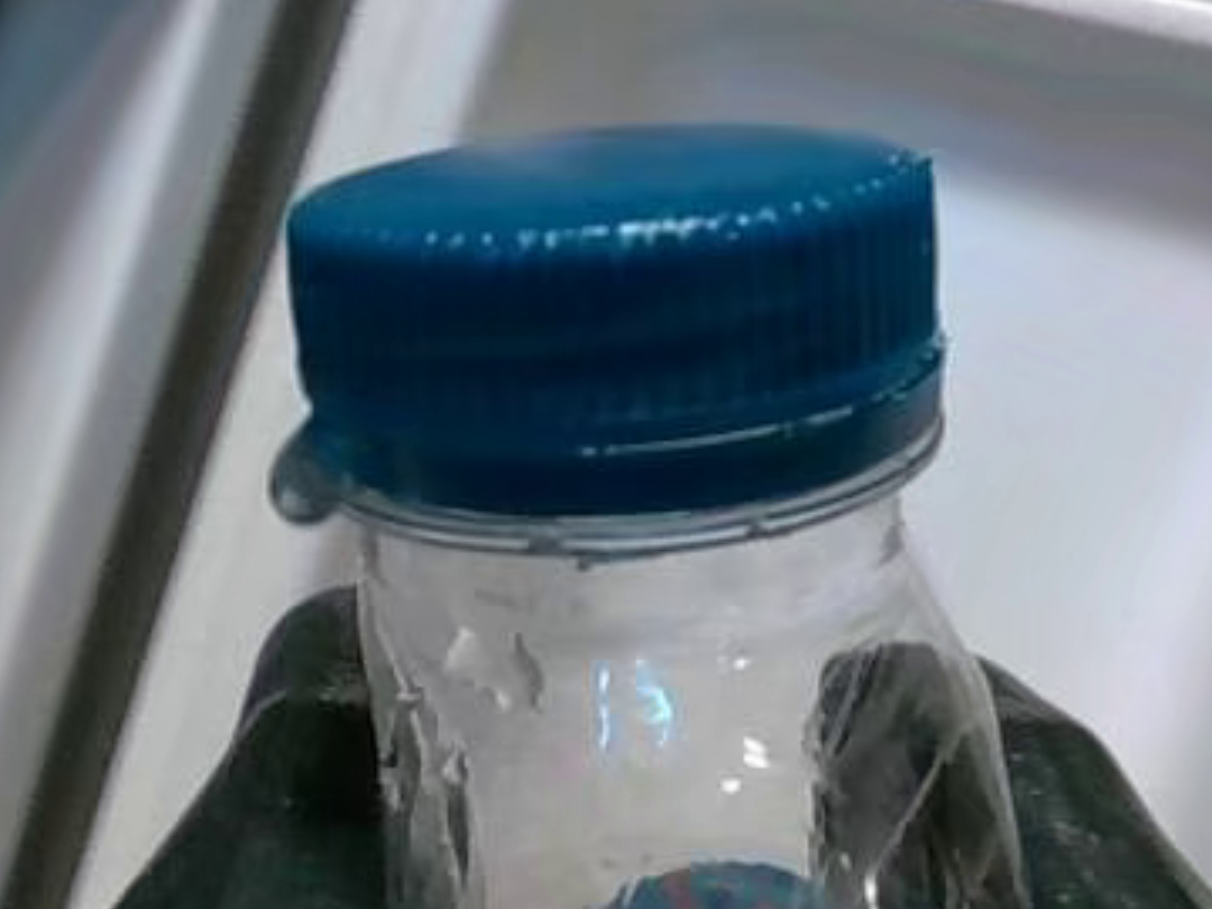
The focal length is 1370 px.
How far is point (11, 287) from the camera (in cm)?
31.0
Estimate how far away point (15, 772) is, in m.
0.279
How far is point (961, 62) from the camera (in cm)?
21.8
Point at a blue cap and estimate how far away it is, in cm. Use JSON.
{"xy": [637, 318], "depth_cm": 5.8}
